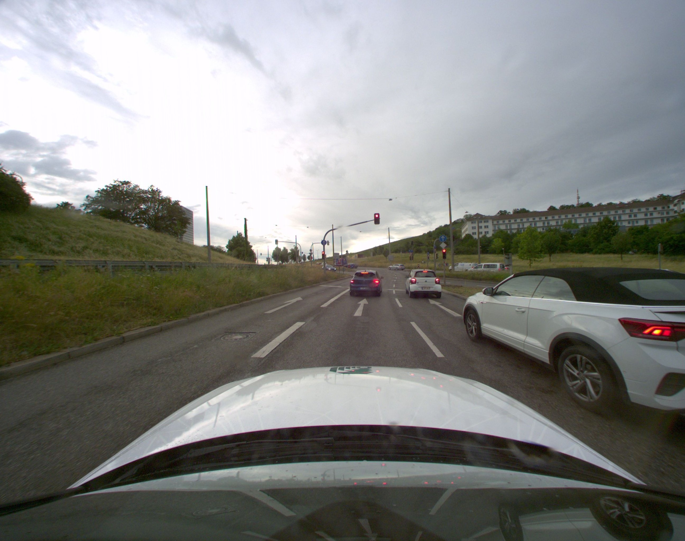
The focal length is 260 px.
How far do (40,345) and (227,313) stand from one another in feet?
14.9

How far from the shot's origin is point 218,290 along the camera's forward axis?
1003 centimetres

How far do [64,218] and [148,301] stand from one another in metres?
33.6

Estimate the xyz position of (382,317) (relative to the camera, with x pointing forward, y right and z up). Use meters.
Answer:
(8.19, 1.13, -1.53)

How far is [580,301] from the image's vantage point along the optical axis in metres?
2.91

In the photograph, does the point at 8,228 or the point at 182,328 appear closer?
the point at 182,328

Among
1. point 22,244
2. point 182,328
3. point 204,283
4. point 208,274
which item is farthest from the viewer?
point 22,244

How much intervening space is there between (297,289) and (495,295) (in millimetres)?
14281

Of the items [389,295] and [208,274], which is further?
[389,295]

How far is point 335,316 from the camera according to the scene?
27.5 feet

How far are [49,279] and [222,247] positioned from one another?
78.7m

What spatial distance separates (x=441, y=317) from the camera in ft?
25.9

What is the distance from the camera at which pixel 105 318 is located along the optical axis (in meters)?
5.91

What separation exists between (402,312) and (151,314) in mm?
7688

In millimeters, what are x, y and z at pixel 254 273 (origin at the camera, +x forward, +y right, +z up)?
(14467, -5243, -264)

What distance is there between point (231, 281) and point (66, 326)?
20.9ft

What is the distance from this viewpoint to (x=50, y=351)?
4454 millimetres

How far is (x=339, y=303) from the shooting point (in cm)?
1123

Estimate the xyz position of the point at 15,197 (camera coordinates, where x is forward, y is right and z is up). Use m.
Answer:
(23.27, -30.10, 6.40)

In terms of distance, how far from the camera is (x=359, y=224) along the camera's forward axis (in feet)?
84.8

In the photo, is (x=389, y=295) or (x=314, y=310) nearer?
(x=314, y=310)

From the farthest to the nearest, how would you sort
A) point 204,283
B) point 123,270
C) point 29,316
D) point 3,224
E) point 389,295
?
point 3,224, point 389,295, point 204,283, point 123,270, point 29,316

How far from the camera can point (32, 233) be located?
2118 cm
